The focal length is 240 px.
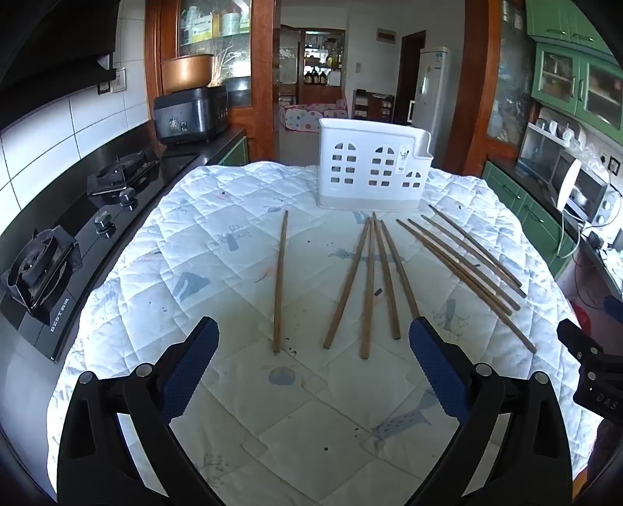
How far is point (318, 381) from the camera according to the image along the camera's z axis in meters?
0.19

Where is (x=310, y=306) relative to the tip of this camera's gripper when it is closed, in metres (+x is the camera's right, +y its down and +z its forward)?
(-0.004, 0.024, 0.124)

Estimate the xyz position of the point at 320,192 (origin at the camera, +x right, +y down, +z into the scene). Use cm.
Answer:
(1.0, -9.8, 39.1)

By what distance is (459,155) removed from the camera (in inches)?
46.39

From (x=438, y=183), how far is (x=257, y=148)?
0.89 m

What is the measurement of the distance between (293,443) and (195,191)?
0.47m

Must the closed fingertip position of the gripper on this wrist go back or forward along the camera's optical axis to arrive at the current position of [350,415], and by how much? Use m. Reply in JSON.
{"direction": "forward", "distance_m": 0.037}

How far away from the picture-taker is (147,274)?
0.27m

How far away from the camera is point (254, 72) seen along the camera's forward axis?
0.84 meters

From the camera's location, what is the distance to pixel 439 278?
0.946 ft

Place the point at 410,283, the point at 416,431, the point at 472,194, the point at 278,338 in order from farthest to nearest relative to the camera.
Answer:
the point at 472,194 > the point at 410,283 > the point at 278,338 > the point at 416,431

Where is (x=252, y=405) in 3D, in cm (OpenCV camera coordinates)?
(-5.3, 13.2, 17.0)

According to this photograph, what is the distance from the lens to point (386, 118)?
371.9cm

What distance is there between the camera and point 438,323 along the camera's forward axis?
0.776 ft

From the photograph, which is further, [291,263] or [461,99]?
[461,99]

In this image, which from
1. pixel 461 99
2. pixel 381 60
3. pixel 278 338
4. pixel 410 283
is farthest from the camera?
pixel 381 60

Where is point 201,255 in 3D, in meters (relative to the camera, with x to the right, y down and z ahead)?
(-0.154, 0.005, 0.306)

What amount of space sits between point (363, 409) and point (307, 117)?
4.05 m

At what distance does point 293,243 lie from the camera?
0.33m

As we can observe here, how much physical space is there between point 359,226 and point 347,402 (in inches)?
10.14

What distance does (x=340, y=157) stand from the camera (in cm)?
34.7

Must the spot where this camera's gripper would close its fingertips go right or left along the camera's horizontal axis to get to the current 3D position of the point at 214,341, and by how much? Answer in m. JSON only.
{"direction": "left", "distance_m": 0.047}

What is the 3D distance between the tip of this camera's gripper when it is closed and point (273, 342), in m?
0.11

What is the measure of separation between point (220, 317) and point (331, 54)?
507.2 cm

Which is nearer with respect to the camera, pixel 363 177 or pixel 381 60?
pixel 363 177

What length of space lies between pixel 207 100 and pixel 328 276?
2.721 feet

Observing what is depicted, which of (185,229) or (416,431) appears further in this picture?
(185,229)
